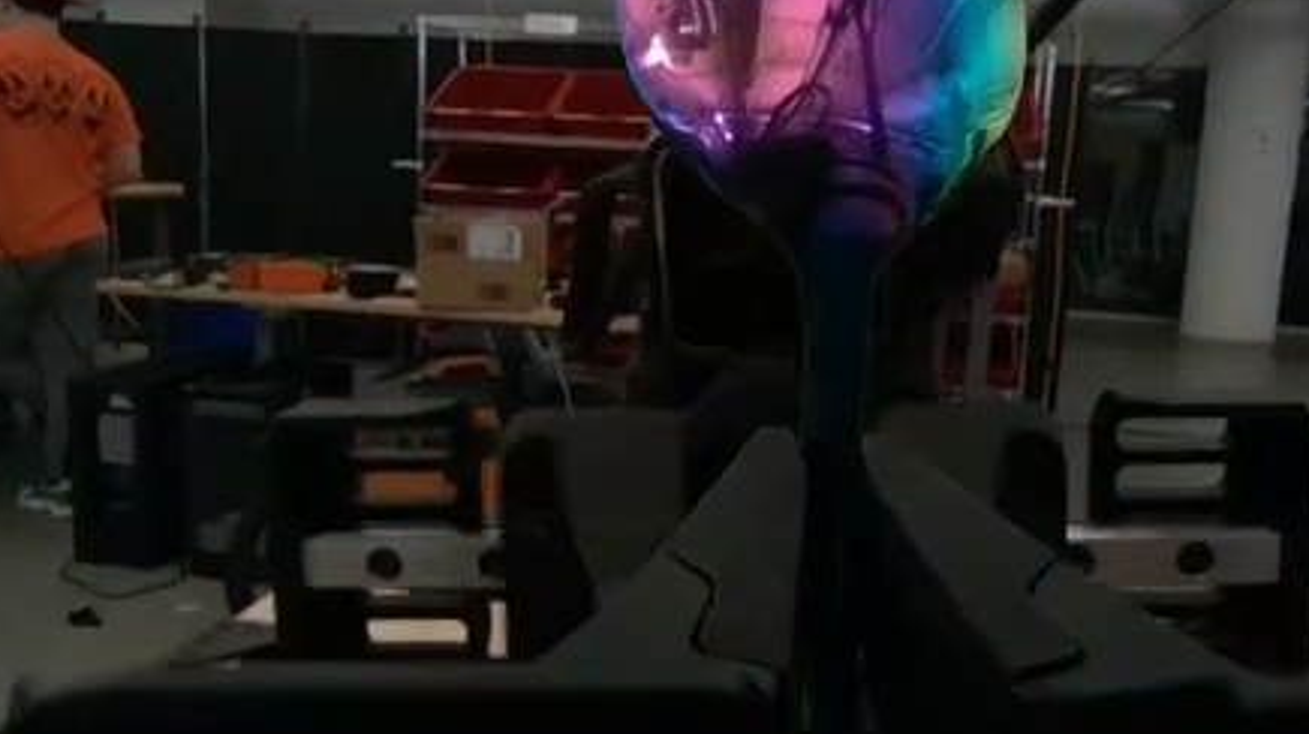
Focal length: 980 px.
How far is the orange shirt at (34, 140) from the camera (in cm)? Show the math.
Physical size ~ 63.4 cm
Endpoints: (6, 30), (62, 248)
Apparent size = sqrt((62 - 6)**2 + (248 - 30)**2) = 225 px
Distance = focal length * physical size / apparent size = 980 * 63.4 / 225 = 276.1 cm
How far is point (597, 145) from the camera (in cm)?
419.5
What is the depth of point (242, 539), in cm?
257.8
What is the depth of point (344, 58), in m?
4.38
